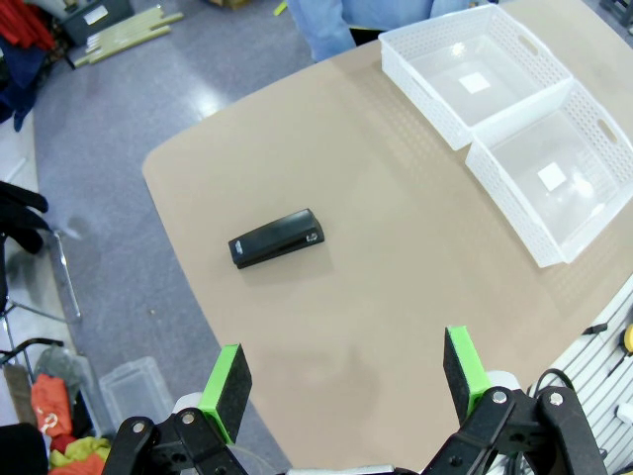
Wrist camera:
Depth of the stapler located at 278,238 from the viewer?
43.0 cm.
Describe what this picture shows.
A robot gripper with green-edged fingers is open above a tan table that has a black stapler and two white plastic baskets on it, with a cluttered room around it.
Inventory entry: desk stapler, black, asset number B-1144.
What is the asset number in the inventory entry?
The asset number is B-1144.
Which is nearer to us in this shot, the spot at 110,37 or the spot at 209,200?
The spot at 209,200.
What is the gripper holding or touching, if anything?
Nothing
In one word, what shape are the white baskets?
Rectangular
What distance is the spot at 97,446 from the camera at?
103.5 cm.
Find the distance between the stapler located at 278,238 and the spot at 248,112.
24.1 cm.
